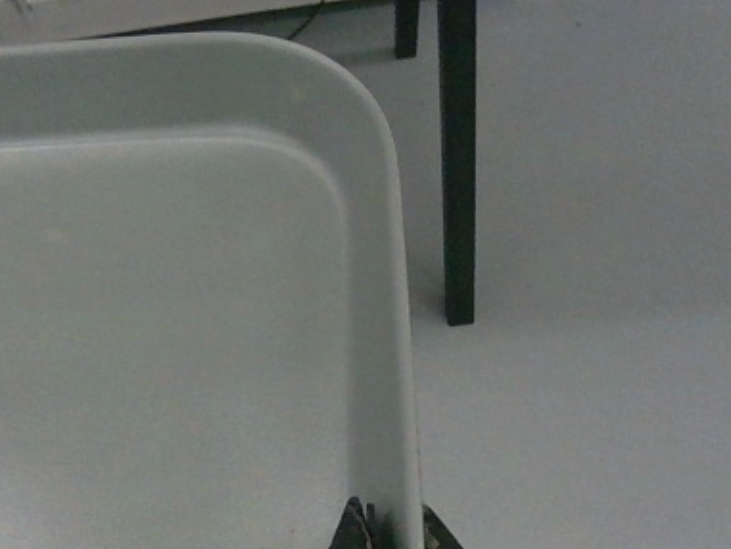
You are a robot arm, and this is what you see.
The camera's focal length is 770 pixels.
Out of point (54, 538) and point (142, 223), closest to the camera is point (54, 538).
The segment joining point (200, 411) and point (54, 538) has a length of 2.7 centimetres.
The camera is separated from point (45, 427) by 11.0 centimetres.
Point (142, 223) lies at a distance from point (219, 546) of about 6.0 centimetres.
A string stretched from point (50, 267) to point (45, 427) would measure 3.1 centimetres.
Point (219, 546) has a depth from the camera of 9.9 centimetres.
